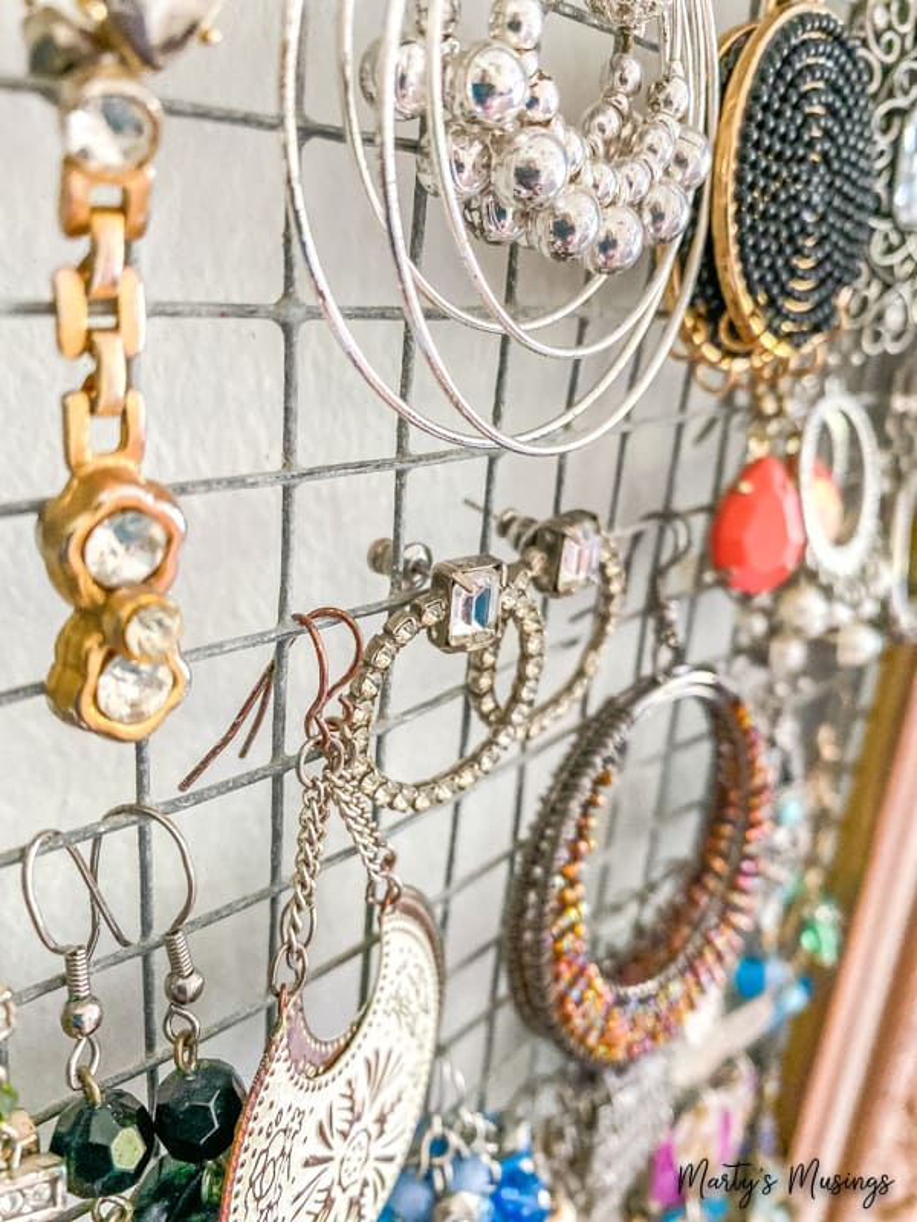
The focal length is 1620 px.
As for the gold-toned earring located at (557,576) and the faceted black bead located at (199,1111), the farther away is the gold-toned earring.
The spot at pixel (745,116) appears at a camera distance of 6.8 inches.
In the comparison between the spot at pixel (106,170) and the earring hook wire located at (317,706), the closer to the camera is the spot at pixel (106,170).
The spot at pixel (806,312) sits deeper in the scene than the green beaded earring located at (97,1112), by 1.6 inches.
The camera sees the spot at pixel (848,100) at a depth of 7.2 inches.
